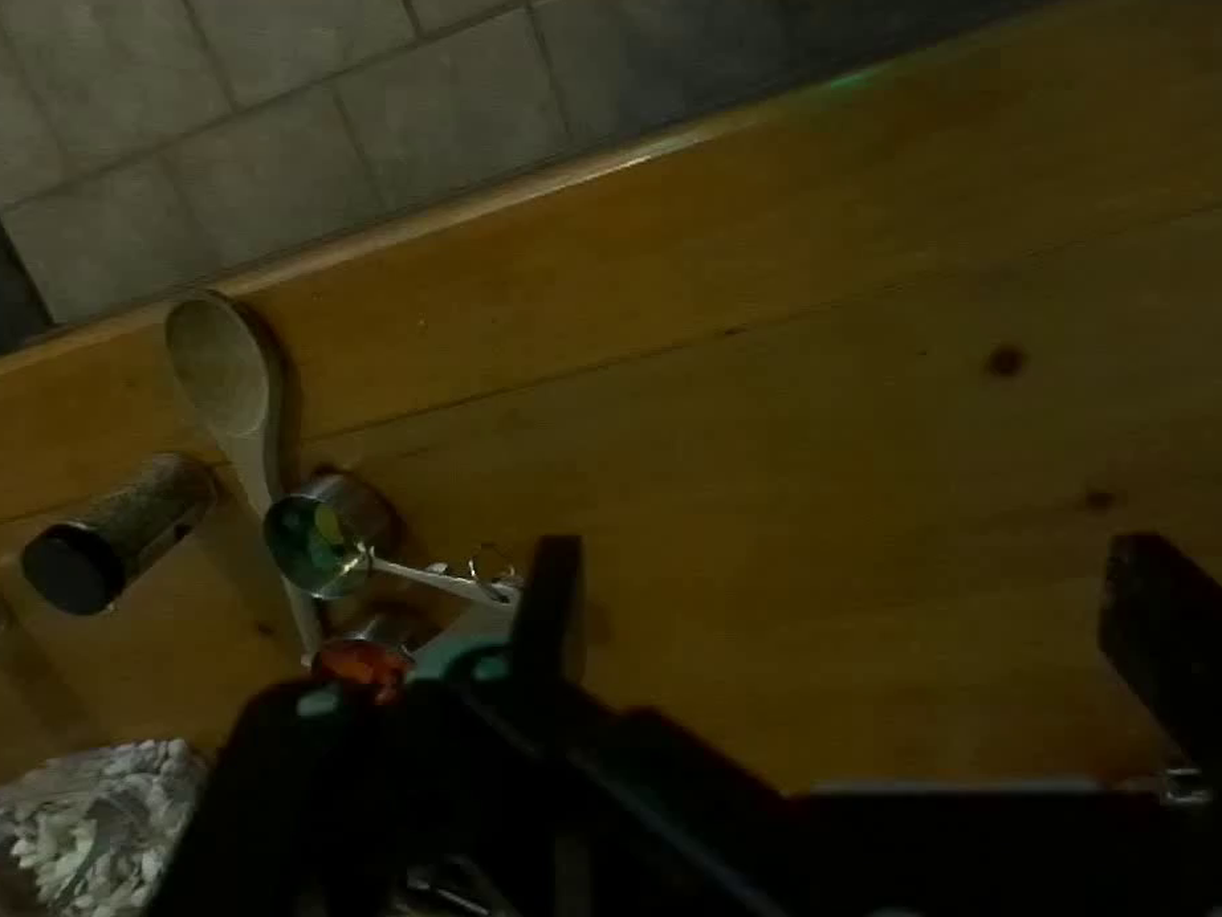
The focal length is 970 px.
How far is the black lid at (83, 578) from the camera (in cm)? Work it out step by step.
Actual span ~ 4.7 cm
Edge pixels: (40, 535), (109, 604)
Apparent span = sqrt((109 - 40)**2 + (604 - 535)**2) = 98 px
Distance = focal length * actual span / apparent span = 970 * 4.7 / 98 = 46.5 cm
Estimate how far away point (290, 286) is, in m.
0.463
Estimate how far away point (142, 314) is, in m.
0.501
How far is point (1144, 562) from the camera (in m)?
0.147
